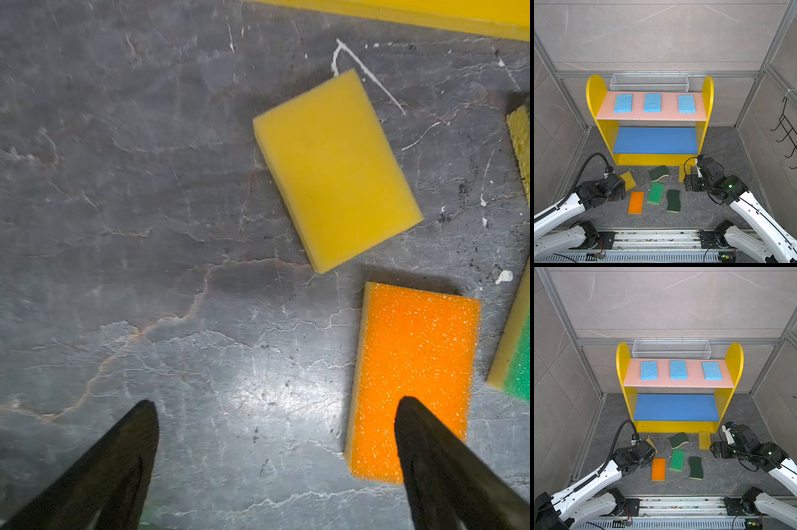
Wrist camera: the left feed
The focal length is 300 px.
fingertip distance (the orange sponge near <413, 367>) (centimetres): 12.7
